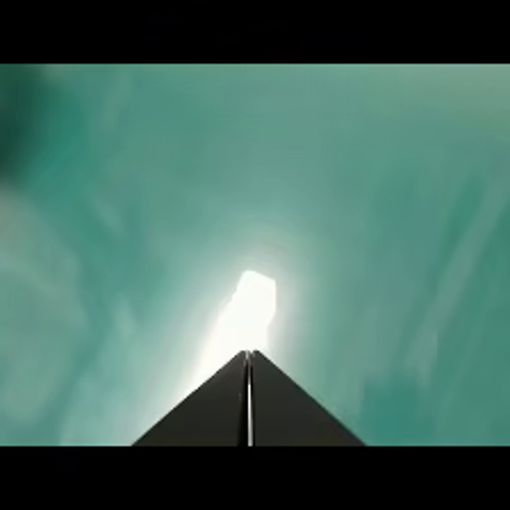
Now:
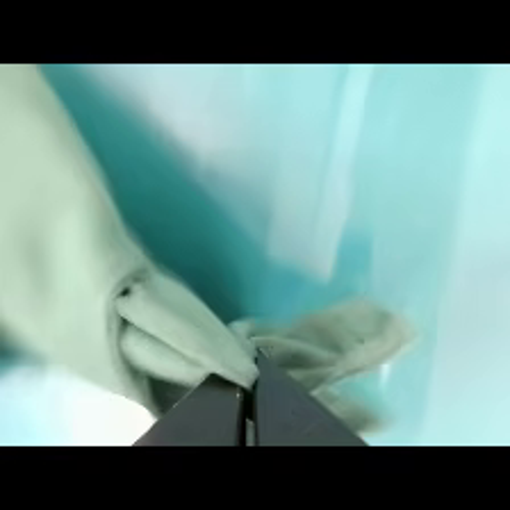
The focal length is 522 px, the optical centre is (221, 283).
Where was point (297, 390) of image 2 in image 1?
on the gripper
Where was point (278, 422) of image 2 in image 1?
on the gripper
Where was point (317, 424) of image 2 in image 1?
on the gripper
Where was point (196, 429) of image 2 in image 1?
on the gripper
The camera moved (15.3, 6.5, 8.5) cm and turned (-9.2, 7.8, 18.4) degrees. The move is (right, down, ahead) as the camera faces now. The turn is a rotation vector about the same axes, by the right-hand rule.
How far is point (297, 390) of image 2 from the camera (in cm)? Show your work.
In image 1: it moves with the camera, so can't triangulate
Depth ≈ 13.1 cm
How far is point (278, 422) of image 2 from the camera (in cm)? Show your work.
In image 1: it moves with the camera, so can't triangulate
Depth ≈ 11.3 cm
